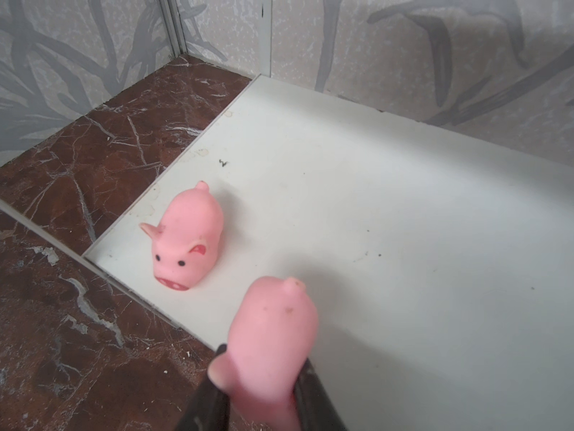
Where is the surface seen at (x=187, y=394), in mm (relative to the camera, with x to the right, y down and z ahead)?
(-98, 163, 224)

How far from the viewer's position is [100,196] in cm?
33.6

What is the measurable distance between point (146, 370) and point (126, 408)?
0.032 meters

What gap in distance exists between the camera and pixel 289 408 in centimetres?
7.5

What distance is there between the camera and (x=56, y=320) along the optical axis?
244mm

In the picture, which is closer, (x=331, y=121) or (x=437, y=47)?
(x=331, y=121)

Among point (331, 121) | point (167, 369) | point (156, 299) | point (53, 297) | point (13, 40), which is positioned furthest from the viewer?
point (13, 40)

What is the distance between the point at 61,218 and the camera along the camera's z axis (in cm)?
31.1

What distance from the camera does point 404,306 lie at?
0.402 ft

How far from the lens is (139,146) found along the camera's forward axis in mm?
397

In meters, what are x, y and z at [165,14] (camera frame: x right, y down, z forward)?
(-0.285, -0.439, 0.536)

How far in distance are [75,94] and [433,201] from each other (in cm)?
64.7

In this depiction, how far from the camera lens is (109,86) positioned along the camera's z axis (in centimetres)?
50.7

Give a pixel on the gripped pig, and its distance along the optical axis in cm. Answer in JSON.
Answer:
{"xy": [271, 328], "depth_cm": 7.8}

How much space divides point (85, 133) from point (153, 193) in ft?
1.341

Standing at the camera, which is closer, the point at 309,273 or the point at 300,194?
the point at 309,273

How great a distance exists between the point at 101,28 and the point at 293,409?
674mm

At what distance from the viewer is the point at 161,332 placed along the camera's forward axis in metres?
0.250
